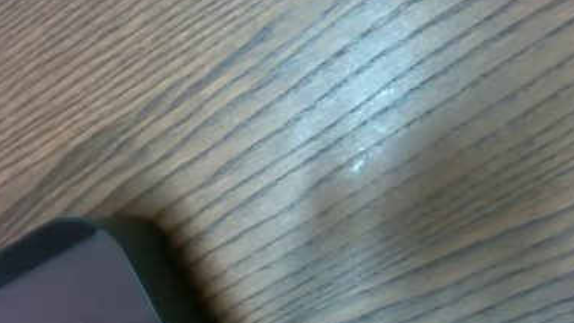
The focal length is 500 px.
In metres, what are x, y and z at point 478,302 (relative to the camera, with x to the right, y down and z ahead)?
(0.082, 0.060, 0.203)

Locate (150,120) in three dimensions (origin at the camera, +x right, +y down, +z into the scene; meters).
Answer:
(-0.061, -0.019, 0.234)

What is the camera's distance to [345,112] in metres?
0.211

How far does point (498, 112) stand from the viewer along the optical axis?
19.5 cm

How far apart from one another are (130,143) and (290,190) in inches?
3.09

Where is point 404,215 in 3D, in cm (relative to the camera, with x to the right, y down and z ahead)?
(5.1, 2.3, 20.8)

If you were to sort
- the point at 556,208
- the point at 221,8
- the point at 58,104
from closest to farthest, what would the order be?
the point at 556,208 < the point at 221,8 < the point at 58,104

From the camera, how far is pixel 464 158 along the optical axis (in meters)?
0.200

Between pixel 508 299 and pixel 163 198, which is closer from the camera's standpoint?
pixel 508 299

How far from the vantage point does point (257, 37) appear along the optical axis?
0.717 feet

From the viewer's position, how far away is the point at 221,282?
0.761 ft

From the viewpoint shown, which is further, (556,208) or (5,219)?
(5,219)

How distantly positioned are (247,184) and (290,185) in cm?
2.0

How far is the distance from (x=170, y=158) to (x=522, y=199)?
0.509 feet

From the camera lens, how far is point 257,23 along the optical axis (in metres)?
0.218

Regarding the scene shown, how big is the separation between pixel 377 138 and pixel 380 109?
12 mm

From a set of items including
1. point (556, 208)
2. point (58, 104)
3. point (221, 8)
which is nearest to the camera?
point (556, 208)

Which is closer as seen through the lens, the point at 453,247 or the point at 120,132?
the point at 453,247

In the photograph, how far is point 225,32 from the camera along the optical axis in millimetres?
222

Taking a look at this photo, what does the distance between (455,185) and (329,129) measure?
0.058 m

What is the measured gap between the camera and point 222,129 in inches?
8.89

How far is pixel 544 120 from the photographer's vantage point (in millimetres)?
191

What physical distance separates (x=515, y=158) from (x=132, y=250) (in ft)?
0.523
